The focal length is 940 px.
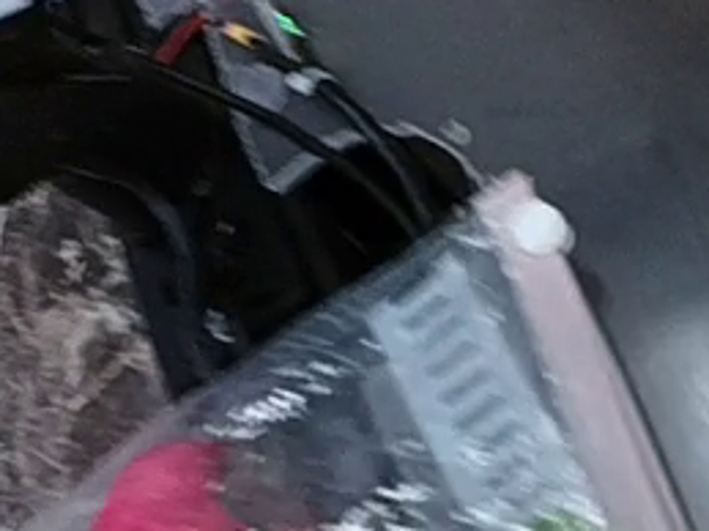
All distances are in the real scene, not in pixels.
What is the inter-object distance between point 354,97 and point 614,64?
0.351 ft

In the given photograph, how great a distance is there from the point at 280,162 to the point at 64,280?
0.134m

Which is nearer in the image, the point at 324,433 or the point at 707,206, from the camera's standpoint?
the point at 707,206

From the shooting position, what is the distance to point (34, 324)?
0.441m

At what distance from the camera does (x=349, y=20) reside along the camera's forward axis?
400 millimetres

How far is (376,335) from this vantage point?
31.7 cm

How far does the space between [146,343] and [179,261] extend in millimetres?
48

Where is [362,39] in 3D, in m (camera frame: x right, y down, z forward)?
(0.002, -0.095, 0.390)

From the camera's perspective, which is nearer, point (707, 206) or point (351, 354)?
point (707, 206)

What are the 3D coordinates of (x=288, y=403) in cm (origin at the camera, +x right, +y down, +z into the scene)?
(-2.3, 4.7, 32.0)

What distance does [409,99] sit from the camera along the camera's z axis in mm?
363

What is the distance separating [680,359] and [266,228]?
0.550 feet

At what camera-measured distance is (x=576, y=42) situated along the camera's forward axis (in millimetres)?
334

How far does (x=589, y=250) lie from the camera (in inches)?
11.69

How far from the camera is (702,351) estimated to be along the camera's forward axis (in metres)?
0.264

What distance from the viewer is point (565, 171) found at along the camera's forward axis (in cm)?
31.4

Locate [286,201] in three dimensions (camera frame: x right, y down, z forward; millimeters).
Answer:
(-27, -25, 369)

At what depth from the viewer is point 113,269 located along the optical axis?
42.3 cm

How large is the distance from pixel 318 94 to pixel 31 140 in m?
0.115

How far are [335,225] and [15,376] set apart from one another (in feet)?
0.618
